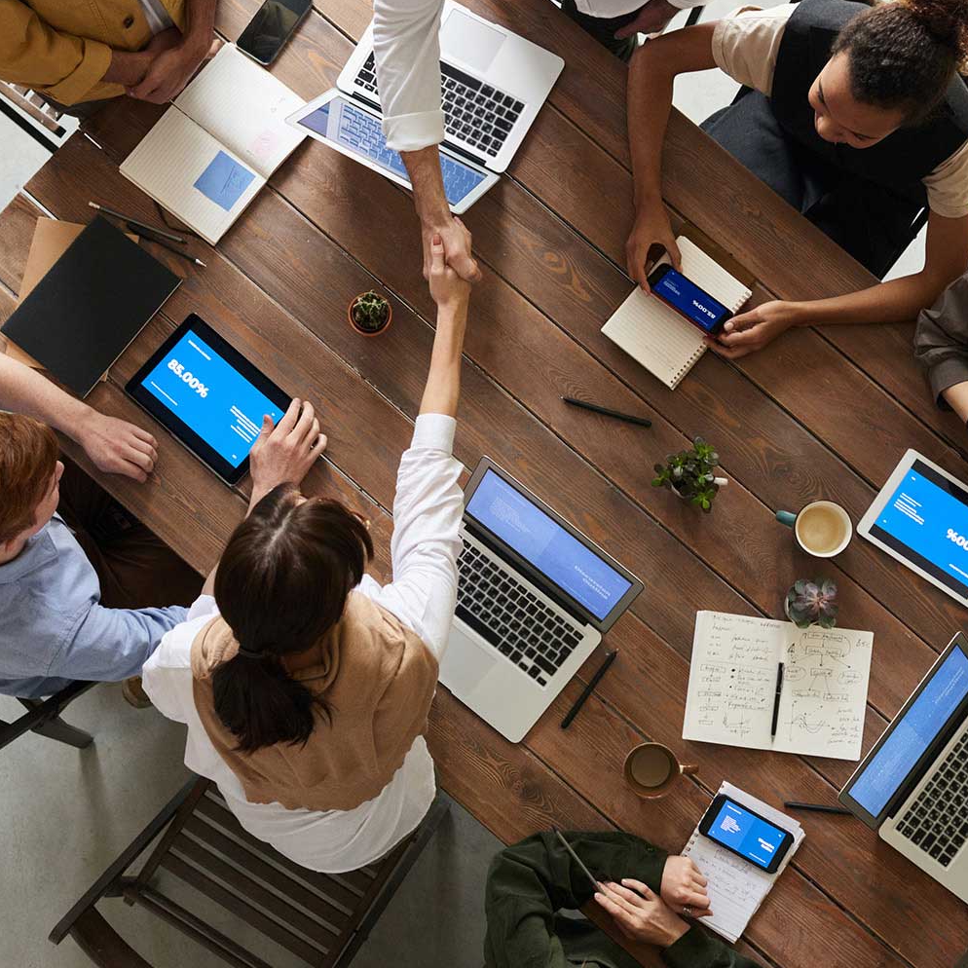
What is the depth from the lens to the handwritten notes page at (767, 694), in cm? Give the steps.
Edge pixels: (688, 675), (866, 697)
Physical span across the line of sight ≈ 32.7 cm
Span in the image = sqrt((866 - 688)^2 + (697 - 675)^2) = 179 px
Focal length ≈ 1120 px
Depth = focal length * physical span / span in the image = 1120 * 32.7 / 179 = 204.6 cm
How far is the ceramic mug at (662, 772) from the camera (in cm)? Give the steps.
Edge pixels: (640, 743), (691, 777)
Physical span across the line of sight ≈ 10.9 cm
Span in the image = sqrt((691 - 640)^2 + (777 - 743)^2) = 61 px
Depth = focal length * physical span / span in the image = 1120 * 10.9 / 61 = 200.1 cm
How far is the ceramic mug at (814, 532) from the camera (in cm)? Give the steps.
Edge pixels: (777, 520), (852, 521)
Physical span across the line of sight ≈ 13.9 cm
Span in the image = sqrt((852 - 777)^2 + (521 - 520)^2) = 75 px
Depth = focal length * physical span / span in the image = 1120 * 13.9 / 75 = 207.6 cm
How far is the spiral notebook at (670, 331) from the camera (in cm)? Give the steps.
Edge pixels: (717, 263), (636, 361)
Physical span across the line of sight ≈ 24.3 cm
Span in the image = sqrt((717 - 636)^2 + (361 - 263)^2) = 127 px
Depth = focal length * physical span / span in the image = 1120 * 24.3 / 127 = 214.3 cm
